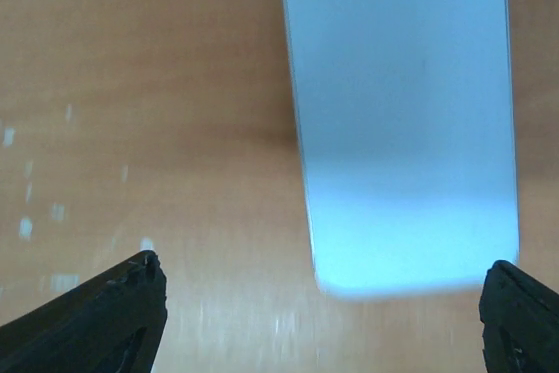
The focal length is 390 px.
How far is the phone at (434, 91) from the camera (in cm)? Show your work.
True size ≈ 7.1 cm
Edge pixels: (294, 100), (511, 87)
Size in pixels = √((511 − 294)² + (100 − 87)²) = 217 px
Distance from the camera = focal length × true size / size in pixels = 390 × 7.1 / 217 = 12.8 cm
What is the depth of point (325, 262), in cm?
13.6
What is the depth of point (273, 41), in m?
0.134
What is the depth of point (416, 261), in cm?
13.6
